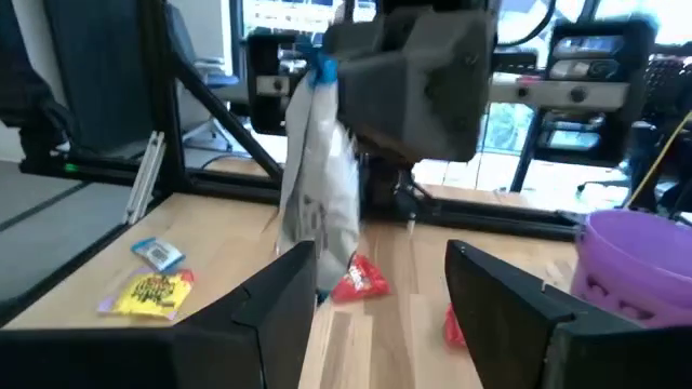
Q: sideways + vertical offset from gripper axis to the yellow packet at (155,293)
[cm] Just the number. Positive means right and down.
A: [-23.1, +18.4]
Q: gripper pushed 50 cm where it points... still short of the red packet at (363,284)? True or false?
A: false
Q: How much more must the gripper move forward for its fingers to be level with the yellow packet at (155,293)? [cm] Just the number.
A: 22.8
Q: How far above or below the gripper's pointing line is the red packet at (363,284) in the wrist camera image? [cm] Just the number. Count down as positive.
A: +20.2
